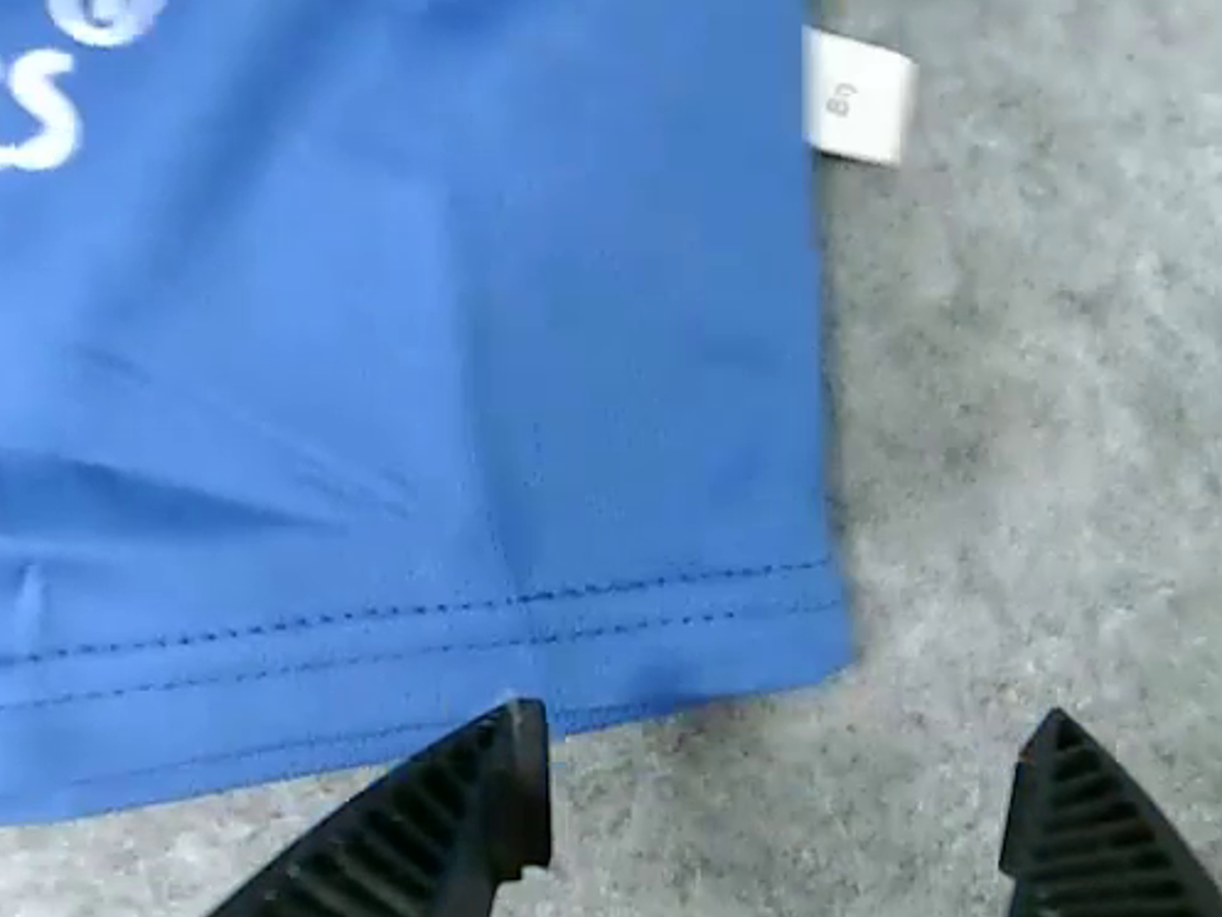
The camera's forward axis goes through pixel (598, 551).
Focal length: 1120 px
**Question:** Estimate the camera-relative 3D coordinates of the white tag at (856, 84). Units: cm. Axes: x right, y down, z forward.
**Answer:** 3.6, -6.5, 15.6

